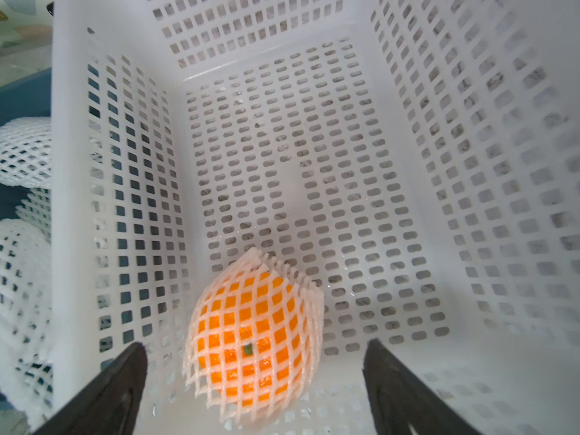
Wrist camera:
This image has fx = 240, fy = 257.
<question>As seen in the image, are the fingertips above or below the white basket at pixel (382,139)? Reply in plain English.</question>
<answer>In the image, the fingertips are below the white basket at pixel (382,139).</answer>
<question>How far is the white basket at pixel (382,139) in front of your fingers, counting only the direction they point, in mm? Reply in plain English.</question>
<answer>Projected onto the approach axis, the distance from the fingertips to the white basket at pixel (382,139) comes to 153 mm.</answer>
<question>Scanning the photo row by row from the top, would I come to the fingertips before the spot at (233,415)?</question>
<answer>Yes.</answer>
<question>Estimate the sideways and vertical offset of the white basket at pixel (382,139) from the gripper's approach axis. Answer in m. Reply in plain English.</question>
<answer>In the gripper frame, pointing the fingers straight at the white basket at pixel (382,139) calls for a shift of 0.107 m to the right and 0.049 m up.</answer>
